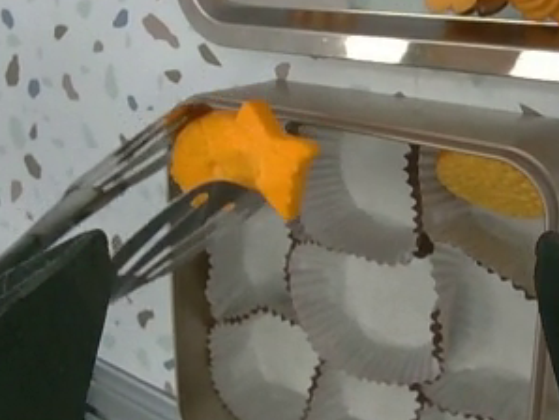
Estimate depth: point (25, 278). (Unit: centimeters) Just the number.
11.7
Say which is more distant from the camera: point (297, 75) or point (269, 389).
point (269, 389)
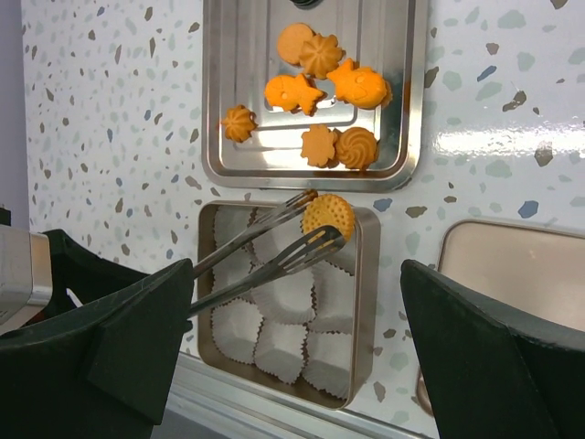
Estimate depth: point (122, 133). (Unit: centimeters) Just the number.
52.8
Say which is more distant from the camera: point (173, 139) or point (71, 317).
point (173, 139)
